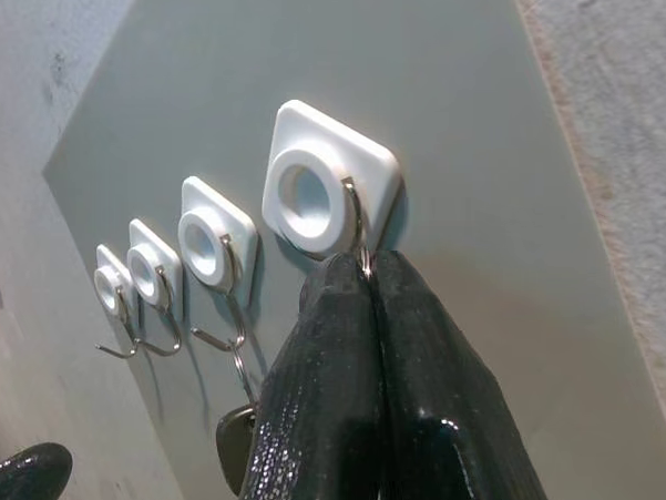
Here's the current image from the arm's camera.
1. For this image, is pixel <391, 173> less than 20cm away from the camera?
yes
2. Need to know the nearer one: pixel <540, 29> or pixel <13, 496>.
pixel <540, 29>
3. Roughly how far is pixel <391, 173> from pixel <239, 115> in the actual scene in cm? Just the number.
6
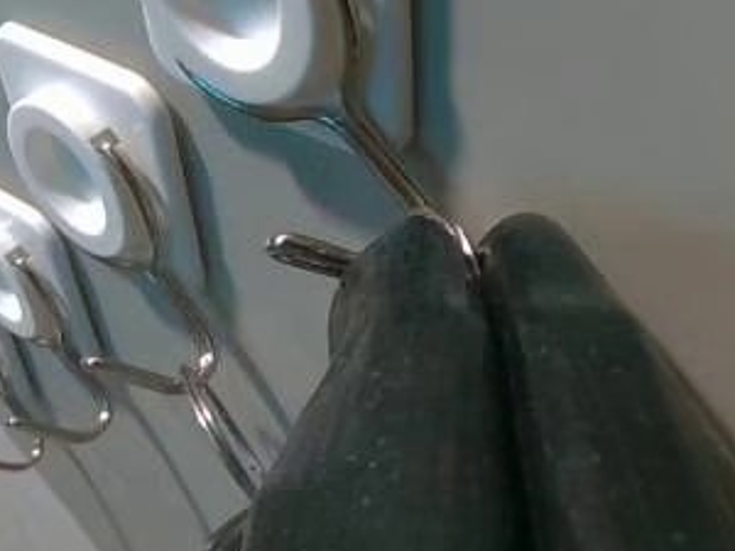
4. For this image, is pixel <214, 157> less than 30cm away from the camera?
yes
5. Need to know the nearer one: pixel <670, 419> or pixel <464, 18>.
pixel <670, 419>
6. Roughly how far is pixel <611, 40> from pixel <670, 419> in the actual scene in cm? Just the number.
4
